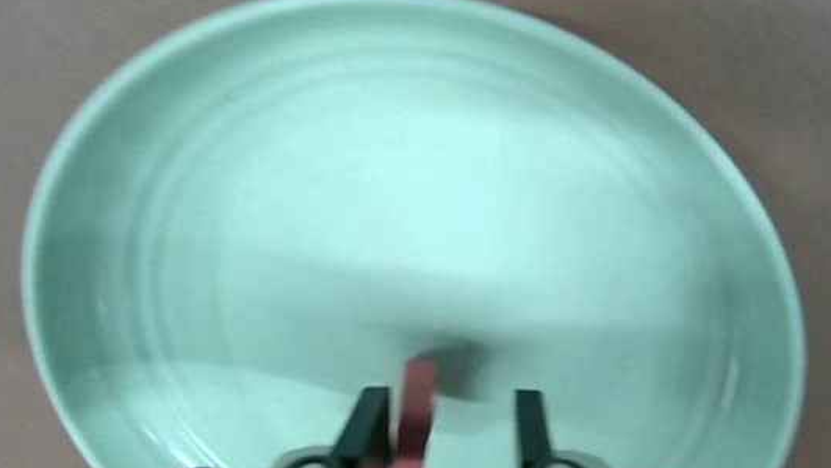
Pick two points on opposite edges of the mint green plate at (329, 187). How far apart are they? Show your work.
Physical span ≈ 18.7 cm
Opposite edges: (24, 284), (792, 284)
Span in pixels = 792 - 24 = 768 px
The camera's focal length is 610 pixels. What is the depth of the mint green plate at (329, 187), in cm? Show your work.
Distance = focal length · physical span / span in pixels = 610 · 18.7 / 768 = 14.9 cm
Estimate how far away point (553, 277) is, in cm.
16.6
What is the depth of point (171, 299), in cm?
17.6
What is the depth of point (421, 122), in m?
0.15
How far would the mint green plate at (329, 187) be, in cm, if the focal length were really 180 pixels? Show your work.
Distance = focal length · physical span / span in pixels = 180 · 18.7 / 768 = 4.4 cm
